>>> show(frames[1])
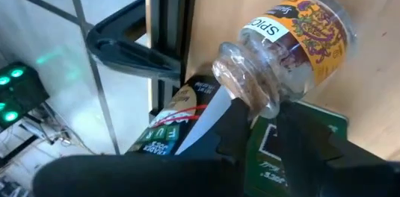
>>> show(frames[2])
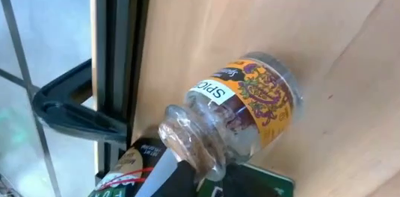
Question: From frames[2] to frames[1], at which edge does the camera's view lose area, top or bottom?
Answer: top

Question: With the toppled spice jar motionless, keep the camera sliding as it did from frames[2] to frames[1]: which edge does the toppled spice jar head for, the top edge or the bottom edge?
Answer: the top edge

